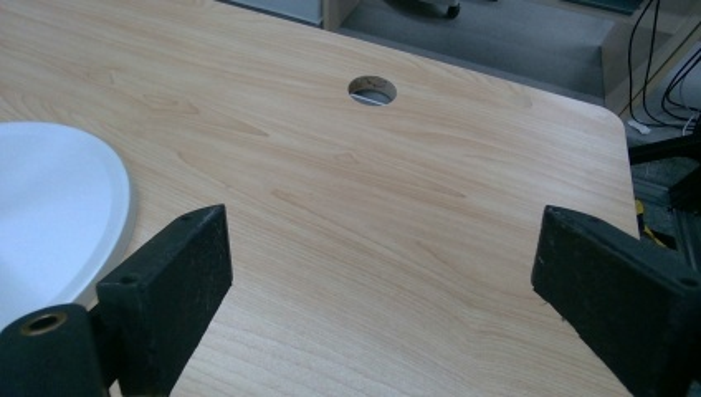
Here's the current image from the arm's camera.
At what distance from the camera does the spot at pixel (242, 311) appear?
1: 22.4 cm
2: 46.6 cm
1

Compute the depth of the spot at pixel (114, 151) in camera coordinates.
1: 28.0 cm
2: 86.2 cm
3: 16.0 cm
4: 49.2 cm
1

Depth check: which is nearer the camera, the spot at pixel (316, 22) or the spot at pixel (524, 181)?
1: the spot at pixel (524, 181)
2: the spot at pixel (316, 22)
1

